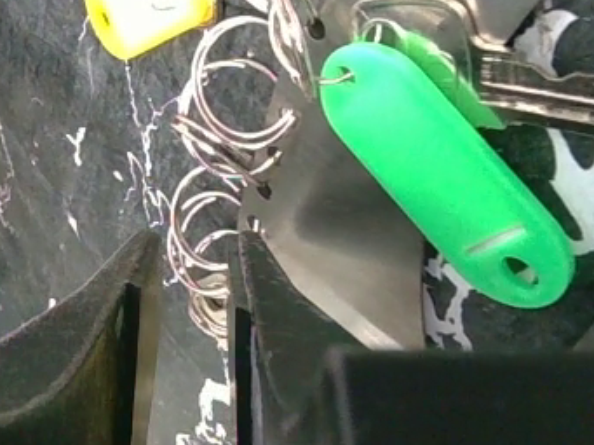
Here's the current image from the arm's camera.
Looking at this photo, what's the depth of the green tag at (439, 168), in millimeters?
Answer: 112 millimeters
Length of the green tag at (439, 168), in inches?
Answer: 1.9 inches
